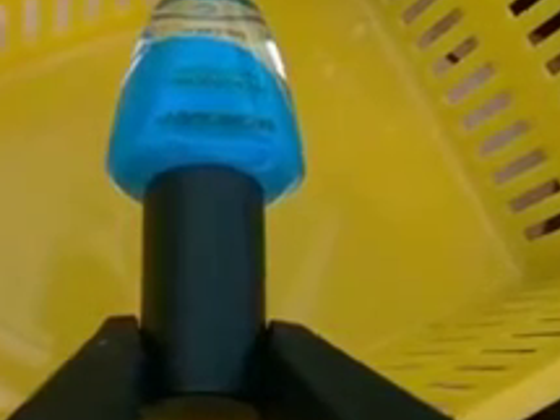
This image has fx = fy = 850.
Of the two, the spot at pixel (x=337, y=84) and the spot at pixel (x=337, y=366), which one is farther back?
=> The spot at pixel (x=337, y=84), by depth.
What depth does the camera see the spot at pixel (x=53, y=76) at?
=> About 175 mm.
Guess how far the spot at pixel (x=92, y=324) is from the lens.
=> I'd estimate 163 mm.
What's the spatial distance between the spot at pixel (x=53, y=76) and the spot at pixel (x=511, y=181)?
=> Straight line: 101 mm.
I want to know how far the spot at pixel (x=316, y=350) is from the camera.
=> Estimated at 96 mm.
